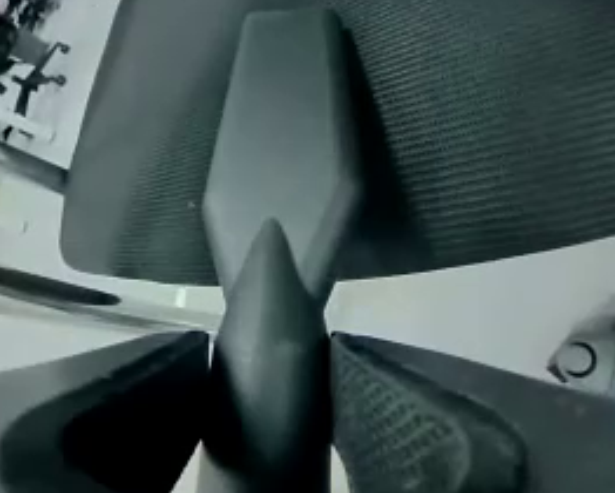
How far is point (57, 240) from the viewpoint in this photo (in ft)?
4.41

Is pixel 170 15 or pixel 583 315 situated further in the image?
pixel 583 315

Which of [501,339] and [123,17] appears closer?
[123,17]

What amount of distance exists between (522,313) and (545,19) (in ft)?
1.68

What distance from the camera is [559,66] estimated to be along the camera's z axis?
0.422ft

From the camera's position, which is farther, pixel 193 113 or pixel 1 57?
pixel 1 57

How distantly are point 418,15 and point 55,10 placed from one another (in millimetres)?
3898

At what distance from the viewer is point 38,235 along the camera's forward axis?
1.46 meters

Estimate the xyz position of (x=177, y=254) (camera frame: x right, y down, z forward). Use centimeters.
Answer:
(-8.7, 0.8, 23.1)

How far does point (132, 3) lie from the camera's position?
0.34 metres

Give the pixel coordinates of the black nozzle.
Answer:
[266,188]

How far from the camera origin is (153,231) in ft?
0.81

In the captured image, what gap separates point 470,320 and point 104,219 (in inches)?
21.37

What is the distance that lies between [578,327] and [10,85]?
2901mm

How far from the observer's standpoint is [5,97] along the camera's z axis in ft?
5.67

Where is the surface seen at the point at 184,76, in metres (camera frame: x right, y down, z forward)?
(-0.100, -0.136, 0.254)

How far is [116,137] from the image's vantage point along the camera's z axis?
293 mm

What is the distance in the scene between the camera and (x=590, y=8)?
0.394ft
